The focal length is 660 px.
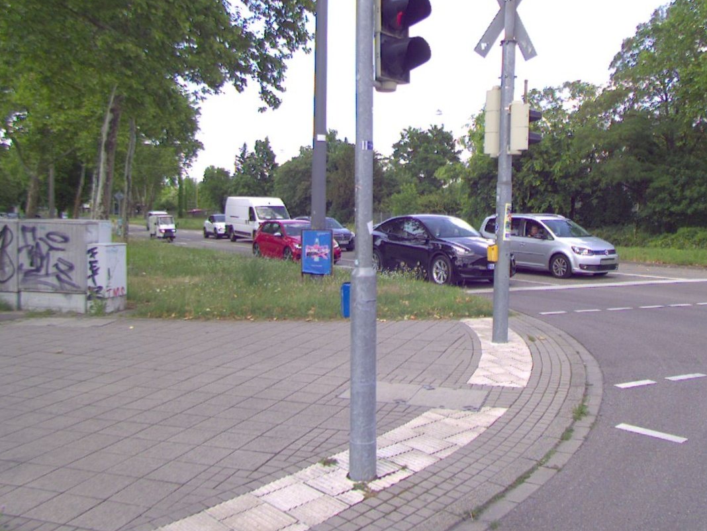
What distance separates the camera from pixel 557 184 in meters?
39.5

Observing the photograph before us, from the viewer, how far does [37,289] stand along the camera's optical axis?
35.7ft

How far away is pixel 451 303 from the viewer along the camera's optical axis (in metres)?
10.8

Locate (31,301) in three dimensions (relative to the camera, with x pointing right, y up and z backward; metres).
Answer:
(-5.08, -0.54, -10.91)

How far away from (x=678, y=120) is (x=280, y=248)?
2263 cm

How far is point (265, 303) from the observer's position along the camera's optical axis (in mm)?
10520

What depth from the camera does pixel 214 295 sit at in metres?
11.4

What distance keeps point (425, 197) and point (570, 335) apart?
63.2 m

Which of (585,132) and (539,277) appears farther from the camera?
(585,132)

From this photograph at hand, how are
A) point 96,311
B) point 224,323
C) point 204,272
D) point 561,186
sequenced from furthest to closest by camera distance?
point 561,186, point 204,272, point 96,311, point 224,323

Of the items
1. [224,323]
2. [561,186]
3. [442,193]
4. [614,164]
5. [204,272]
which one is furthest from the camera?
[442,193]

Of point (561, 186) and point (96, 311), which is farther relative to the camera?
point (561, 186)

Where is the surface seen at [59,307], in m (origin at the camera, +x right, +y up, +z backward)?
(-4.59, -0.62, -10.78)

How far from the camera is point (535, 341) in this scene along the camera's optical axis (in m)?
8.05

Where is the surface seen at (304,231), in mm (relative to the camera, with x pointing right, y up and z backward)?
(-991, 696, -13644)

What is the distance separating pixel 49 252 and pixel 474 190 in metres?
34.2

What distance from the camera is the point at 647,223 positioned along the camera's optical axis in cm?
3687

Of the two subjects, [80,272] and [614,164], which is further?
[614,164]

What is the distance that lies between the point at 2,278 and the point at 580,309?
9.41 m

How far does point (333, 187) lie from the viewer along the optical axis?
69369 mm

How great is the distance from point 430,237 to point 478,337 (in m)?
7.03

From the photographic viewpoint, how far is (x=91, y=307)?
34.9 ft

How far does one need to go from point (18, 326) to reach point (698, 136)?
3601 cm
